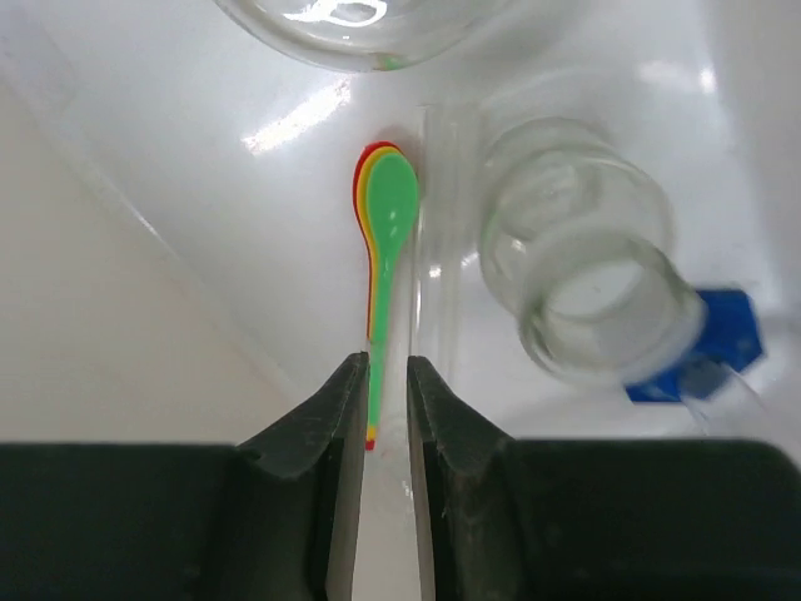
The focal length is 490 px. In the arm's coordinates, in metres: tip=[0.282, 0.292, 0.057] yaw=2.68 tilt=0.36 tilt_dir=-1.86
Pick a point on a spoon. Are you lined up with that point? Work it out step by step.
Spoon: at (393, 194)
Spot straight below the gripper: (395, 297)
Offset right in the image ≈ 0.000 m
Offset up in the image ≈ 0.042 m
Image right, in the arm's axes = (cos(yaw), sin(yaw)) = (cos(2.68), sin(2.68)) = (-0.895, 0.445)
Image up, in the arm's axes = (-sin(yaw), cos(yaw)) = (-0.445, -0.895)
Move = offset right · image right + offset up · image up = 0.000 · (-0.895, 0.445) + 0.042 · (-0.445, -0.895) = (-0.019, -0.038) m
Goal = tip + move = (0.282, 0.292) + (-0.019, -0.038) = (0.263, 0.254) m
Length of the move = √((-0.019)² + (-0.038)²) = 0.042 m
Lined up (within 0.02 m)? 0.042 ≥ 0.02, so no
